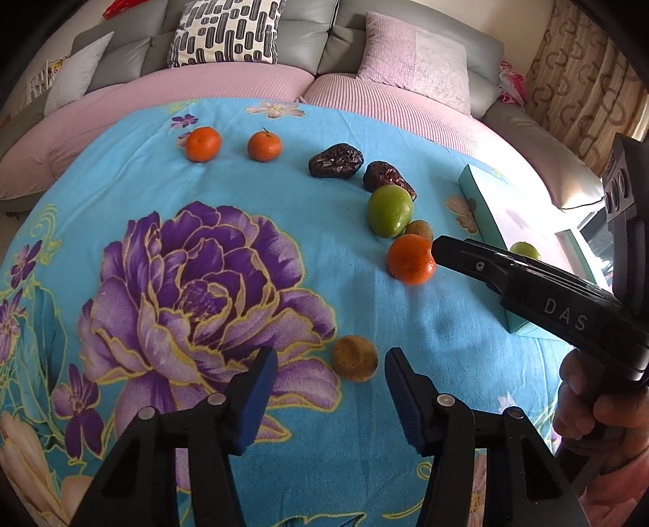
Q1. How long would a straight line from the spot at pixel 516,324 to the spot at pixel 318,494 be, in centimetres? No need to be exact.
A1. 19

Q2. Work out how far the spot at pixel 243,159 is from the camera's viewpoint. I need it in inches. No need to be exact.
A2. 9

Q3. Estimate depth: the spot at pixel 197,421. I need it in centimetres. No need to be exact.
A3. 6

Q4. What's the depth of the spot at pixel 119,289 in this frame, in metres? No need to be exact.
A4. 0.12

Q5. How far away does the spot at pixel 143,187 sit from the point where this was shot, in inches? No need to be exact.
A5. 7

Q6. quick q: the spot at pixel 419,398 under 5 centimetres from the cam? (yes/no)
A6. No.

